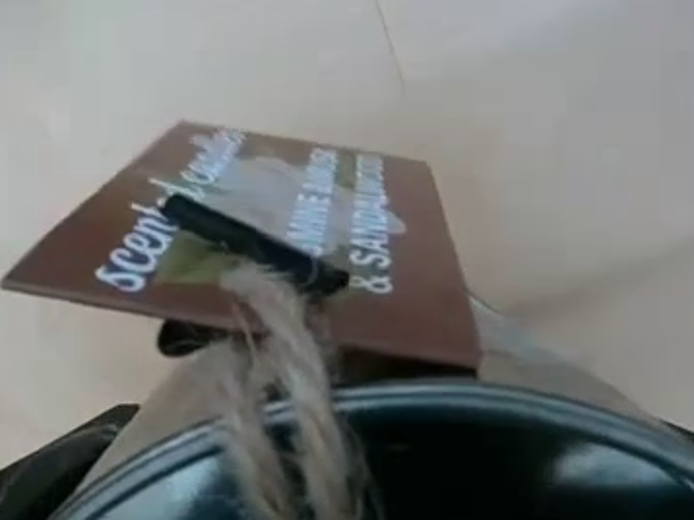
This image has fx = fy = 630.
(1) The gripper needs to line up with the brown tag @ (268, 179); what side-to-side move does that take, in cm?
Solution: 1.4 cm left
